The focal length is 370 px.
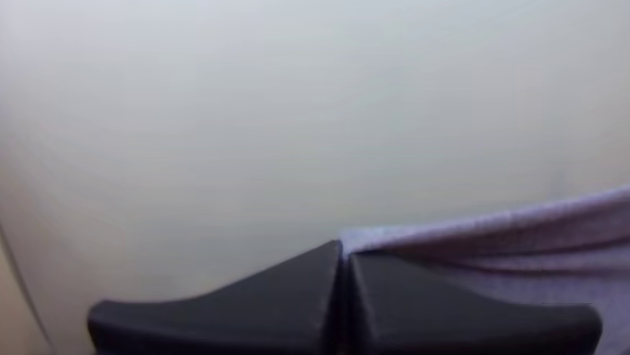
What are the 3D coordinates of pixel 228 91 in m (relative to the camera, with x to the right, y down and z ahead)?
(-0.120, -0.117, 0.496)

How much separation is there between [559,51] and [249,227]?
561 mm

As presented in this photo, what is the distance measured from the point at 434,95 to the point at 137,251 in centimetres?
54.5

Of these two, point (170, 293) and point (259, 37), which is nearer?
point (259, 37)

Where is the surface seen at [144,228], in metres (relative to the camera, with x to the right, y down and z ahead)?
(-0.285, 0.088, 0.574)

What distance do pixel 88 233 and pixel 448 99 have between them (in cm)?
64.4

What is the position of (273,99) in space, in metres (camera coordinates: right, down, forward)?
(-0.057, -0.106, 0.500)

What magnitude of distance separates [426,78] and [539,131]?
0.215m

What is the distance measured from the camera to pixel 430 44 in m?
0.470

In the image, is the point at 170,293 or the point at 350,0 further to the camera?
the point at 170,293

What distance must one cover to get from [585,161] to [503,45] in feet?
0.889

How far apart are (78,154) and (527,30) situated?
73.6cm

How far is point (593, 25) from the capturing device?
448 millimetres

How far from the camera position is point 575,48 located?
0.464 m

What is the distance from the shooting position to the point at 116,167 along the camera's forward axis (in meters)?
0.537

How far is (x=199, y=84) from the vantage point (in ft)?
1.619

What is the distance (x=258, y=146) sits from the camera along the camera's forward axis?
52.3 cm

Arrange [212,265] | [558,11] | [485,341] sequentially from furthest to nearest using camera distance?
[212,265] > [558,11] > [485,341]

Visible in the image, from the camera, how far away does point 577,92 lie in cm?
48.9

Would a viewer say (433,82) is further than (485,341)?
Yes

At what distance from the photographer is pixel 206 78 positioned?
0.490m

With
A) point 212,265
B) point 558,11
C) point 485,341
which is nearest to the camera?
point 485,341

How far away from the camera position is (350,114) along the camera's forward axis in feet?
1.659
